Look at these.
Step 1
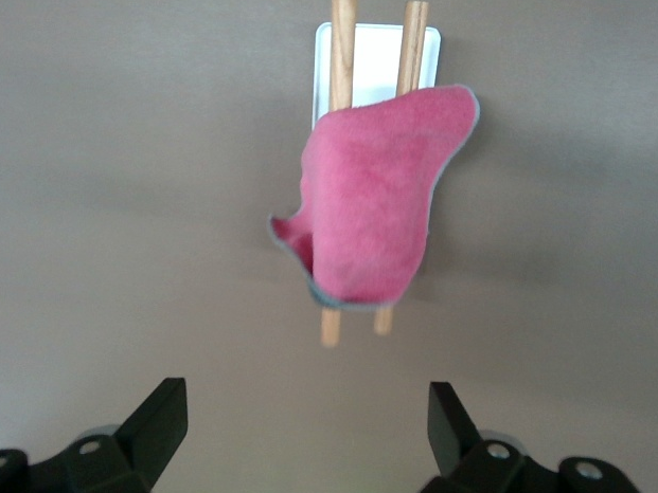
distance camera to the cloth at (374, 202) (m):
0.279
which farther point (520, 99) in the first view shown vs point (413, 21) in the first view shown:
point (520, 99) in the first view shown
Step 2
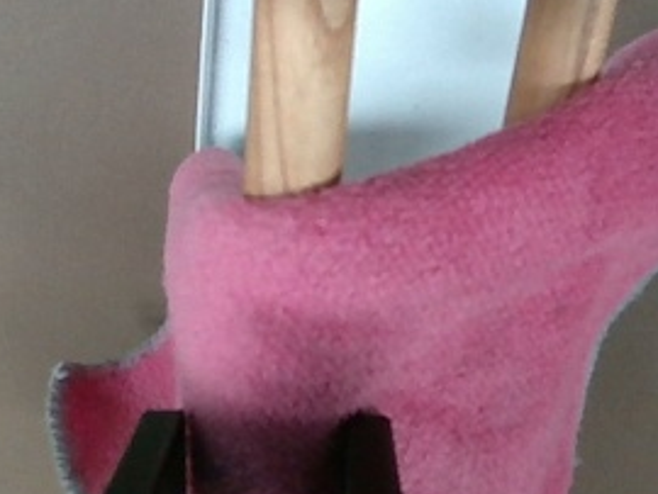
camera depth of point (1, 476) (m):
0.336
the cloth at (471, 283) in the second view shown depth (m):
0.143
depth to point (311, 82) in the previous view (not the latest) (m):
0.373
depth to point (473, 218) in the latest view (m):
0.140
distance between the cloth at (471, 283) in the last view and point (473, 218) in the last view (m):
0.010
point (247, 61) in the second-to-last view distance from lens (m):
0.374
